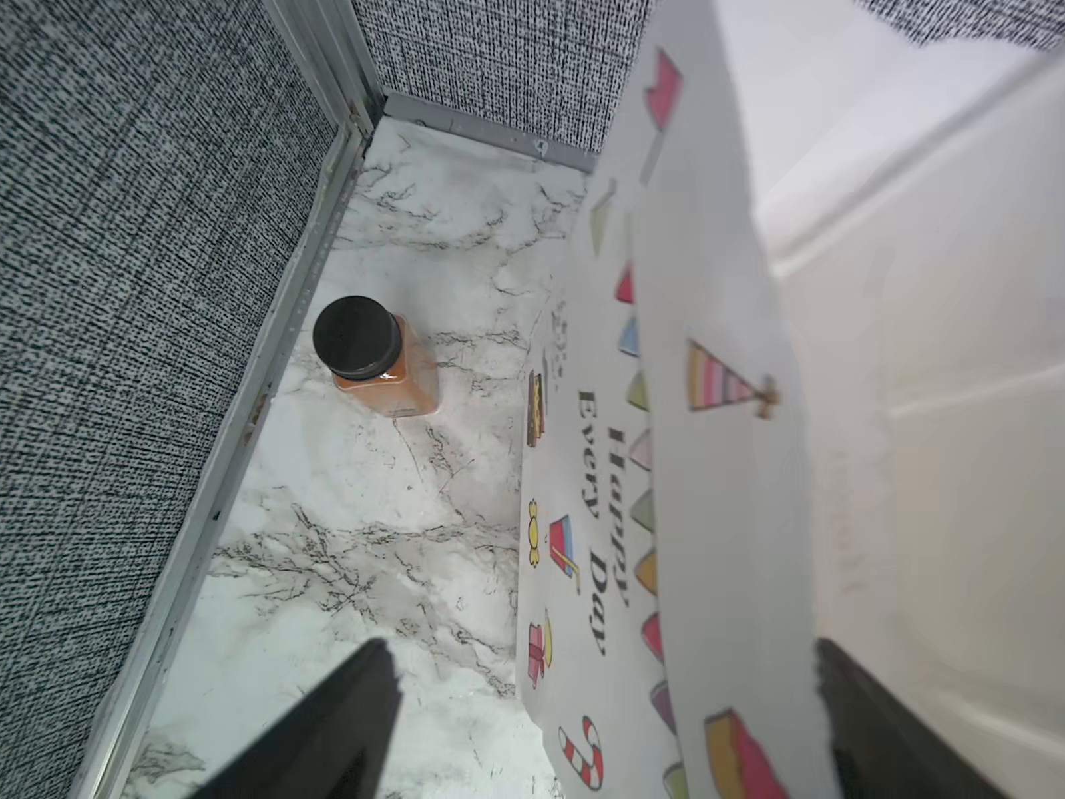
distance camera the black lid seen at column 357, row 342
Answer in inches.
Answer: 9.6 in
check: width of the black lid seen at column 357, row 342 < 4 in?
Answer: Yes
